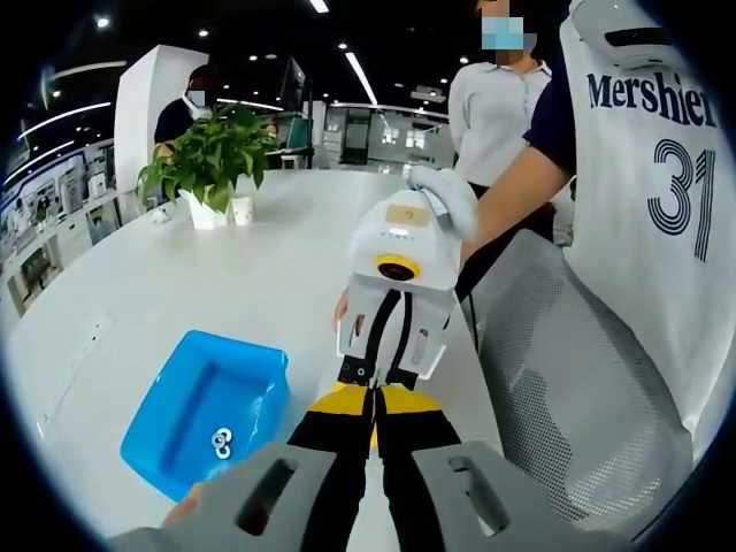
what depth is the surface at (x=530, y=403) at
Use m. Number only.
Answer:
0.207
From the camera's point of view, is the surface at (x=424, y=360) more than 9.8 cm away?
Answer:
Yes
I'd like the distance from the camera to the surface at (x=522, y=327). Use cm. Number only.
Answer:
26.8
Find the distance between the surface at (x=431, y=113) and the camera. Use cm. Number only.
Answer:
475.3
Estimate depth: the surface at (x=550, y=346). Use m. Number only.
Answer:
0.221
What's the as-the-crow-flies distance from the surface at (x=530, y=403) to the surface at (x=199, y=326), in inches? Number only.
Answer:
17.2
